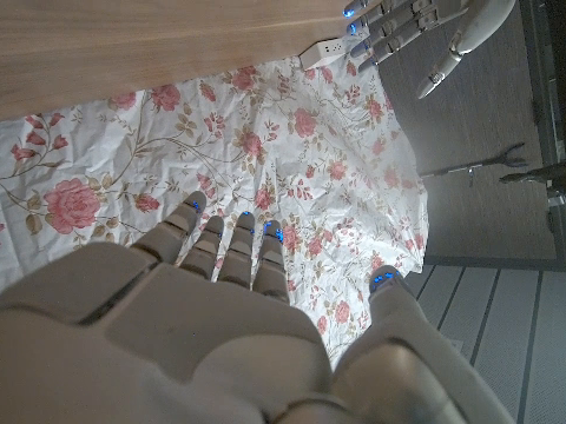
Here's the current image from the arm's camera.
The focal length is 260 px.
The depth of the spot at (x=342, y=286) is 823mm.
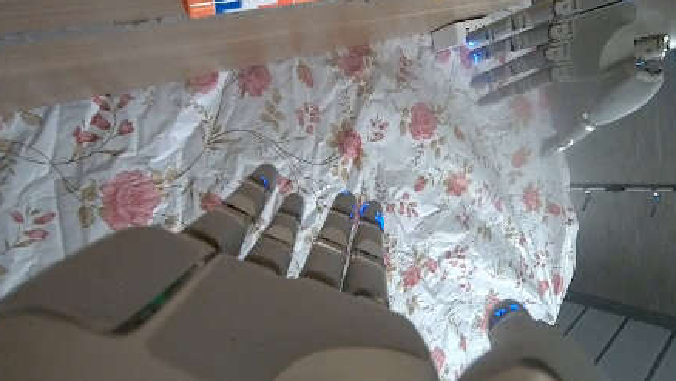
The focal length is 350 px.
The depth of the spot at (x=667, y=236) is 1661mm.
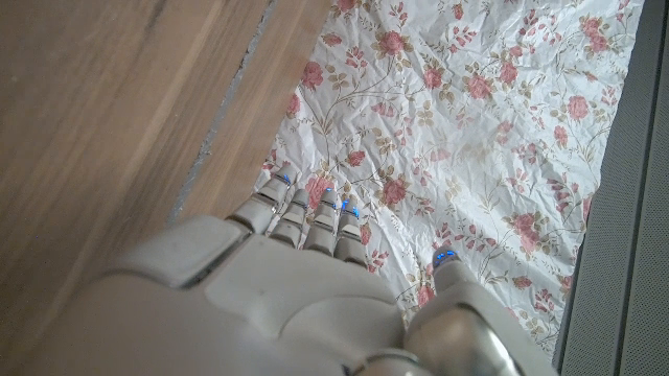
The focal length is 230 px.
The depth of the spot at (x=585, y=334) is 629mm.
